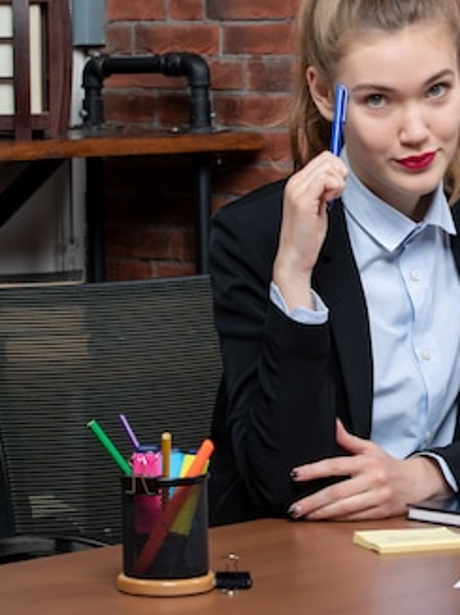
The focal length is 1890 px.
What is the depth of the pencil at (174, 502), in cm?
168.4
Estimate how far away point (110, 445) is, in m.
1.780
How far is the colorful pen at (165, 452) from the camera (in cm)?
171.4
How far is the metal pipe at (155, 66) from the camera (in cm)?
351.4
